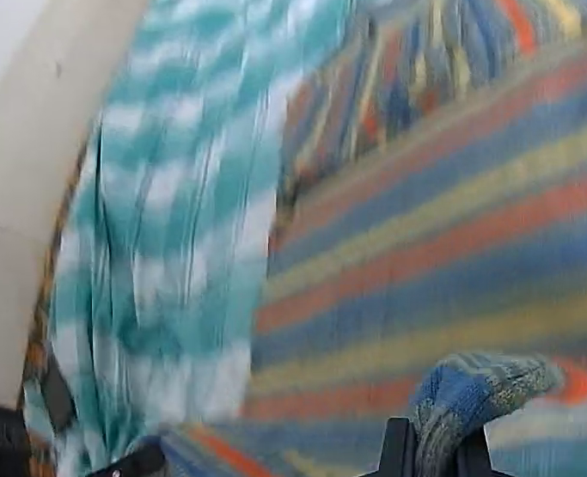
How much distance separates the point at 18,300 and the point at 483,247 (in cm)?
102.0

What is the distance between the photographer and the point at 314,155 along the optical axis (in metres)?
0.480

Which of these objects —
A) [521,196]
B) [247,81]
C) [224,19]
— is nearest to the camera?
[521,196]

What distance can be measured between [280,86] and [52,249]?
2.198 ft

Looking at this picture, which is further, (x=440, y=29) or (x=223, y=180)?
(x=223, y=180)

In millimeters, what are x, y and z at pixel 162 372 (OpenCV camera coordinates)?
(-186, 176, 694)

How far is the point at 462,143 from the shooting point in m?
0.299

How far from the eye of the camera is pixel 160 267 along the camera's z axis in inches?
31.63

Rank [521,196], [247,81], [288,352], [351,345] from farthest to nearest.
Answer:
[247,81] > [288,352] > [351,345] > [521,196]

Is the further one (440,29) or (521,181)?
(440,29)

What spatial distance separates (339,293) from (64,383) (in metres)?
0.670

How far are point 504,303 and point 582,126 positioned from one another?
9.2 centimetres

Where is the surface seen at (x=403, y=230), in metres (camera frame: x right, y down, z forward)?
(0.067, -0.005, 0.318)

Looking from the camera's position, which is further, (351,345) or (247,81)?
(247,81)

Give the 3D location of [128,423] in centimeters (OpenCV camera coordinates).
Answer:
(-24.7, 25.2, 70.2)

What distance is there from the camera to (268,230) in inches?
20.66

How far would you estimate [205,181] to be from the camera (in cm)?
76.8

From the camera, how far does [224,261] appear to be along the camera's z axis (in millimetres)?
610

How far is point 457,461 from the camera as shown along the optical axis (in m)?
0.094

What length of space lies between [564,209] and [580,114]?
0.167 ft

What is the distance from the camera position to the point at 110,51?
1243 millimetres

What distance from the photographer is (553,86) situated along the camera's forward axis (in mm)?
244

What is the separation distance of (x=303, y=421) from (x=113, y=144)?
0.771 m
